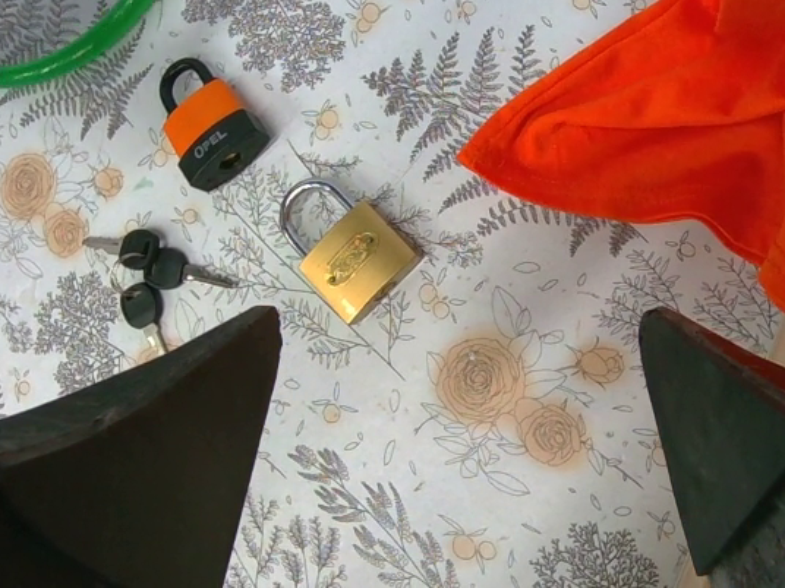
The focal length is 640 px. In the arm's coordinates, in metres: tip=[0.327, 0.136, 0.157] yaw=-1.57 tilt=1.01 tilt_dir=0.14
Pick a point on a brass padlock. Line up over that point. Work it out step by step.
Brass padlock: at (359, 259)
Spot straight below the gripper: (534, 322)
Error right in the picture: about -0.081 m
Error up in the picture: about 0.030 m
Picture right, in the arm's axes = (cos(yaw), sin(yaw)) = (cos(-1.57), sin(-1.57)) = (0.001, -1.000)
Picture up, in the arm's axes = (-sin(yaw), cos(yaw)) = (1.000, 0.001)
Move = error right * picture right + error up * picture up = -0.081 * (0.001, -1.000) + 0.030 * (1.000, 0.001) = (0.030, 0.081) m
New position = tip + move = (0.327, 0.136) + (0.030, 0.081) = (0.357, 0.217) m
Distance to move = sqrt(0.030^2 + 0.081^2) = 0.086 m
Lined up before moving (within 0.02 m)? 0.086 >= 0.02, so no
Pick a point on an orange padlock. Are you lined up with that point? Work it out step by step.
Orange padlock: at (213, 130)
Spot straight below the gripper: (534, 322)
Error right in the picture: about -0.157 m
Error up in the picture: about 0.096 m
Picture right, in the arm's axes = (cos(yaw), sin(yaw)) = (cos(-1.57), sin(-1.57)) = (0.001, -1.000)
Picture up, in the arm's axes = (-sin(yaw), cos(yaw)) = (1.000, 0.001)
Move = error right * picture right + error up * picture up = -0.157 * (0.001, -1.000) + 0.096 * (1.000, 0.001) = (0.096, 0.157) m
New position = tip + move = (0.327, 0.136) + (0.096, 0.157) = (0.423, 0.293) m
Distance to move = sqrt(0.096^2 + 0.157^2) = 0.184 m
Lined up (within 0.02 m)? 0.184 >= 0.02, so no
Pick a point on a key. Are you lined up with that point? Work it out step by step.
Key: at (170, 272)
Spot straight below the gripper: (534, 322)
Error right in the picture: about -0.193 m
Error up in the picture: about 0.027 m
Picture right, in the arm's axes = (cos(yaw), sin(yaw)) = (cos(-1.57), sin(-1.57)) = (0.001, -1.000)
Picture up, in the arm's axes = (-sin(yaw), cos(yaw)) = (1.000, 0.001)
Move = error right * picture right + error up * picture up = -0.193 * (0.001, -1.000) + 0.027 * (1.000, 0.001) = (0.027, 0.193) m
New position = tip + move = (0.327, 0.136) + (0.027, 0.193) = (0.354, 0.329) m
Distance to move = sqrt(0.027^2 + 0.193^2) = 0.195 m
Lined up (within 0.02 m)? 0.195 >= 0.02, so no
